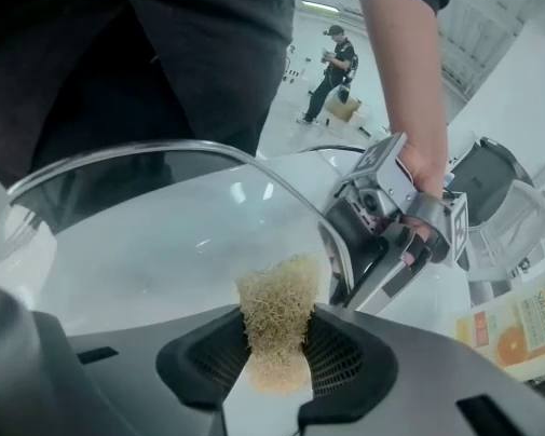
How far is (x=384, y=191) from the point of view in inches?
4.64

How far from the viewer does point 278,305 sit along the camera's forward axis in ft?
0.30

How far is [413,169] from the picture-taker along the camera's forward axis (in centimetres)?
12.0

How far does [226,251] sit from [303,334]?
88 mm

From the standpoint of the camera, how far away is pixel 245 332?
3.66 inches

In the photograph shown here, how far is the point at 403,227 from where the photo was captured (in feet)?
0.43

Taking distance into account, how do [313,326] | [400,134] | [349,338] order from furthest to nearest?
[400,134] → [313,326] → [349,338]

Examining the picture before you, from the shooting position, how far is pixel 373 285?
0.383 feet

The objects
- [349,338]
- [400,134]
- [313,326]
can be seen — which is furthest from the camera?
[400,134]

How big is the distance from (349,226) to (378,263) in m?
0.05

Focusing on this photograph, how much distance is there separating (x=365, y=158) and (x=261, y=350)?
20.1cm

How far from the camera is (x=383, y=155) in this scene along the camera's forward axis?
12.1 cm

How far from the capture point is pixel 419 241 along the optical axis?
0.378 feet

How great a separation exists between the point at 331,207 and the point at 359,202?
3.1cm

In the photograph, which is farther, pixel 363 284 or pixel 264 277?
pixel 363 284

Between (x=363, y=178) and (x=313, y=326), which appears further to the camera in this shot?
(x=363, y=178)

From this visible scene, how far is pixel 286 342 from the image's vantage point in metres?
0.09

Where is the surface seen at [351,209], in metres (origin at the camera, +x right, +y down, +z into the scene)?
(0.084, -0.009, 0.163)

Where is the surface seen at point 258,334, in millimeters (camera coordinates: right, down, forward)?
(-10, 75, 92)

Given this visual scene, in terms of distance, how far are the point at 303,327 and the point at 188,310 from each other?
3.50 inches

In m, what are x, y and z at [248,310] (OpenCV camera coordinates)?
(-0.015, 0.057, 0.092)

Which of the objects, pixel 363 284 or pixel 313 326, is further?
pixel 363 284
